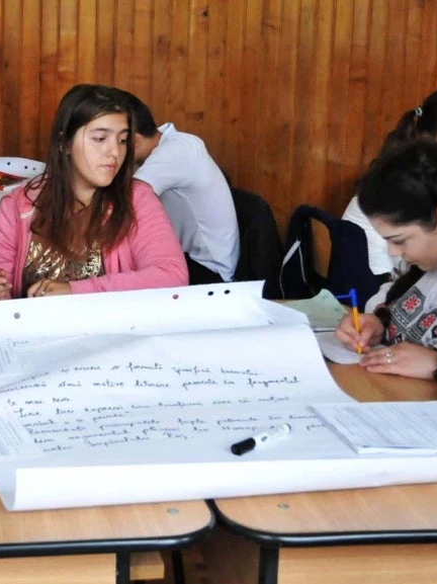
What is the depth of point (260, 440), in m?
1.720
